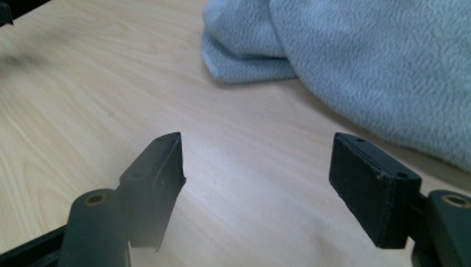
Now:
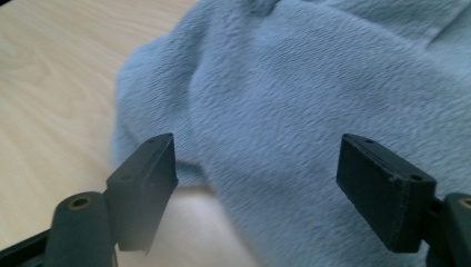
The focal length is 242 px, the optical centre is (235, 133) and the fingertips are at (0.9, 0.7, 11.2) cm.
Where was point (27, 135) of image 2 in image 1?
[123, 66]
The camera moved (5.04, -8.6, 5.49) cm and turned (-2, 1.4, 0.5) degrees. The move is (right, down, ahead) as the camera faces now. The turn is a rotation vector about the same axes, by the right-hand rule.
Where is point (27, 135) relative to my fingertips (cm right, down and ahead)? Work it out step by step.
In image 1: (123, 66)
Lens distortion: small
Without the rotation = (123, 66) rotated by (2, -1.4, -0.5) degrees = (114, 57)
Disparity in x = 114 - 27 = 87 px
Pixels from centre = 114 - 235 = -121 px
Depth = (focal length · move right - pixels from centre · move ahead) / disparity = (242 · 5.04 - (-121) · 5.49) / 87 = (1219.68 - (-664.29)) / 87 = 1883.97 / 87 = 21.7 cm
Right of the camera = (x - centre x) · depth / focal length = (27 - 235) · 21.7 / 242 = -18.7 cm
Down from the camera = (y - centre y) · depth / focal length = (135 - 133) · 21.7 / 242 = 0.2 cm
From the fingertips = (right, down, depth) - fingertips = (-18.7, 0.2, 21.7) - (0.9, 0.7, 11.2) = (-19.6, -0.5, 10.5) cm
Would closing now pinch that exact spot? no
